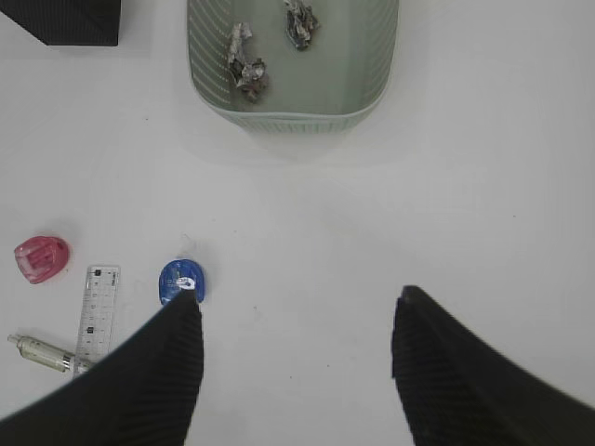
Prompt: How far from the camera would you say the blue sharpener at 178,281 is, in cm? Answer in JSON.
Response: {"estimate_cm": 39.3}

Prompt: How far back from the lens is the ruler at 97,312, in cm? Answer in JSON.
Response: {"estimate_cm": 40.9}

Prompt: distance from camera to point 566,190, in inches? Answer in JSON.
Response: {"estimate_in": 15.8}

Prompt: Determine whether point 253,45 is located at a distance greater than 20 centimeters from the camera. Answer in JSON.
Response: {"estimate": true}

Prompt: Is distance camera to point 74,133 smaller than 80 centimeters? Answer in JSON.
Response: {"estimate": true}

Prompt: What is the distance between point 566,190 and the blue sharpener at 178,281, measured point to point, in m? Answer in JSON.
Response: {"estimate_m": 0.346}

